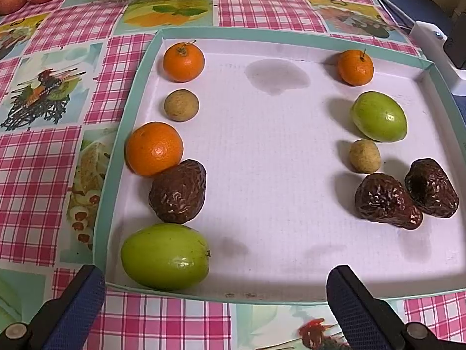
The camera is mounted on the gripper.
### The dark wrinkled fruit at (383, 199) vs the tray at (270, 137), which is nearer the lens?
Should be the dark wrinkled fruit.

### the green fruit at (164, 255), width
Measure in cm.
Just about 5.0 cm.

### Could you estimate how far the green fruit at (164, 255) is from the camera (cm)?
Looks like 15.5 cm.

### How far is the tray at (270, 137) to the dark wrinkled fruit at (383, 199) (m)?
~0.097 m

